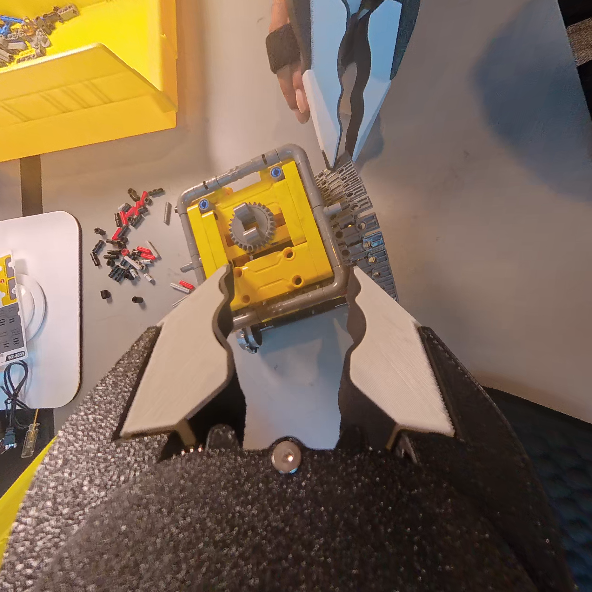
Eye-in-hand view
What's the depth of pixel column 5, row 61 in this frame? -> I'd estimate 13.0 in.
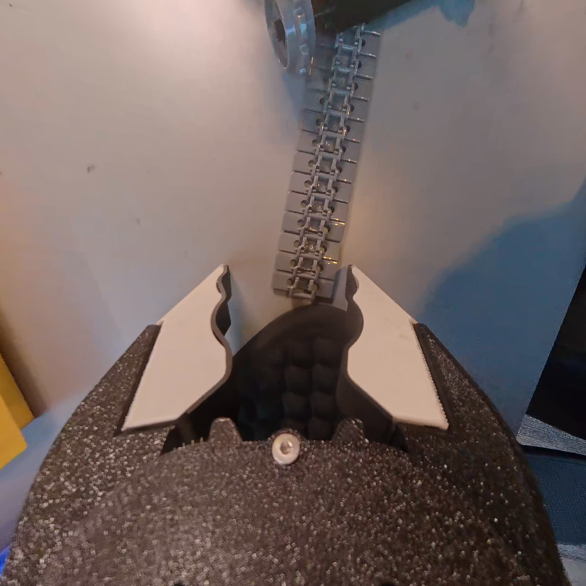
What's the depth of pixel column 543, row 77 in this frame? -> I'd estimate 6.0 in.
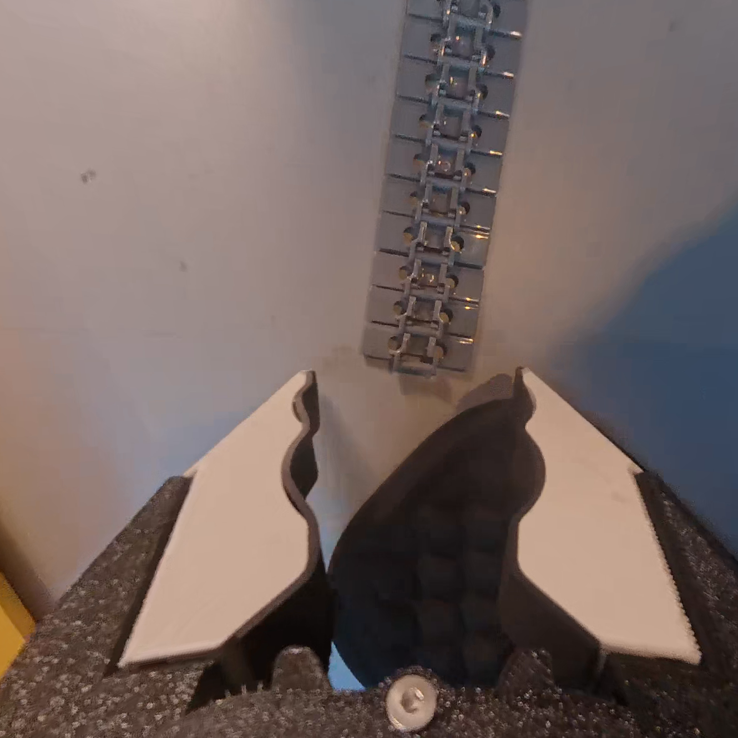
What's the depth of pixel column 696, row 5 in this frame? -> I'd estimate 6.0 in.
